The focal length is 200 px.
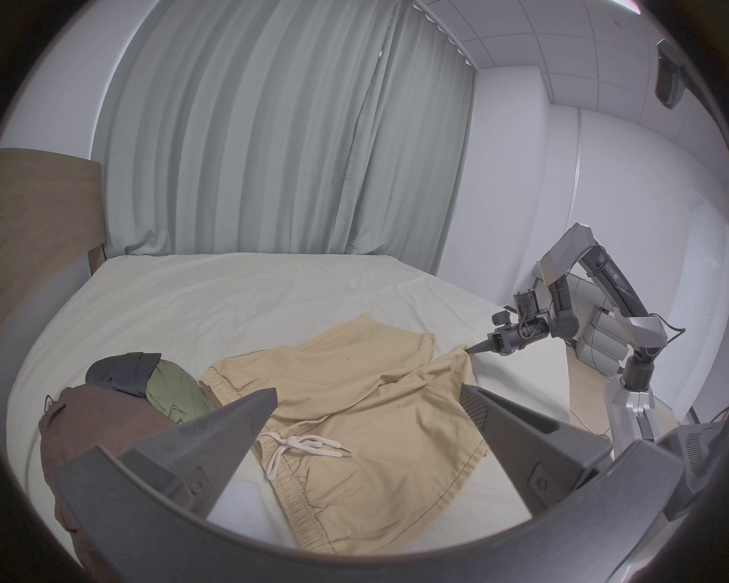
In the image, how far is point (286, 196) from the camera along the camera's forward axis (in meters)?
1.050

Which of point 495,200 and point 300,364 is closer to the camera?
point 300,364

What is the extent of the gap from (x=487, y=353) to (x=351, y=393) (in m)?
0.465

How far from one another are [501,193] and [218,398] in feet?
8.426

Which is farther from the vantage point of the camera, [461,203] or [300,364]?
[461,203]

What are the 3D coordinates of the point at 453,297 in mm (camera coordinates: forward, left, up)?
(1000, -477, -26)

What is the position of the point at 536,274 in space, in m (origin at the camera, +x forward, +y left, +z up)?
(1.756, -1.923, 0.205)

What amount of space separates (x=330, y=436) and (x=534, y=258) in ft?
8.262

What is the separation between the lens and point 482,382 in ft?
1.348

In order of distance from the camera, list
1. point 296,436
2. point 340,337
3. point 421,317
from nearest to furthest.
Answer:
point 296,436
point 340,337
point 421,317

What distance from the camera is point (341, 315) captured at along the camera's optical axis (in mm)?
583

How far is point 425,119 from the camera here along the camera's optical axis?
1.308 meters

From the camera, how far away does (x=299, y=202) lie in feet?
3.644

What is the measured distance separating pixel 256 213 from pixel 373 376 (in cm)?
108.9

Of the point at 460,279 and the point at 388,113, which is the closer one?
the point at 388,113

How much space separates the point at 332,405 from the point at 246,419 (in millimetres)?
218

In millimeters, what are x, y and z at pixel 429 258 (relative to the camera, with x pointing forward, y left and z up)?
(2119, -732, 378)

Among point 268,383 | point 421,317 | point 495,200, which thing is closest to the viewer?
point 268,383

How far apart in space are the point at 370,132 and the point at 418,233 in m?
1.044

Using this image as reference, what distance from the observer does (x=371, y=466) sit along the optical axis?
0.211m

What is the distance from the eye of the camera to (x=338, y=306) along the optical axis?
2.103ft

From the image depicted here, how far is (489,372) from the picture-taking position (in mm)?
447

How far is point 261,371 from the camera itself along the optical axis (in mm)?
289
